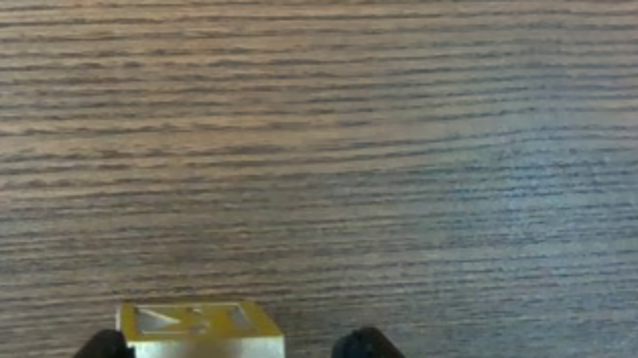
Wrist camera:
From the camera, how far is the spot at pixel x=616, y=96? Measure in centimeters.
17.7
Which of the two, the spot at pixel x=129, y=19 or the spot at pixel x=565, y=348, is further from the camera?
spot at pixel x=565, y=348
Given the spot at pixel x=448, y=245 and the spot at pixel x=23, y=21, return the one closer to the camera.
spot at pixel x=23, y=21
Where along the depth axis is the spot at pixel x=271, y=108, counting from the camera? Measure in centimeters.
15.0
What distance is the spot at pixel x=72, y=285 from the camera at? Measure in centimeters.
13.8
